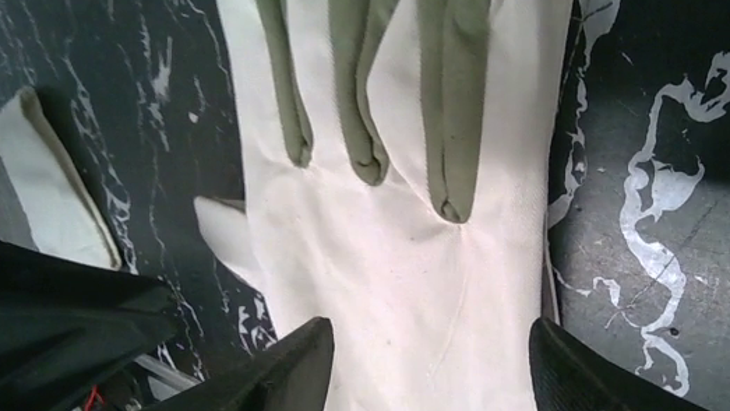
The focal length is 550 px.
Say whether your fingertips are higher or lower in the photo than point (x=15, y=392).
In the photo, the fingertips appear higher than point (x=15, y=392).
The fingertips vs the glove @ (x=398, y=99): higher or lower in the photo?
The fingertips are lower in the photo.
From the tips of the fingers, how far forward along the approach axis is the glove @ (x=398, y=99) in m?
0.076 m forward.
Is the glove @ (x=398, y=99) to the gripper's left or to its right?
Left, that's it.
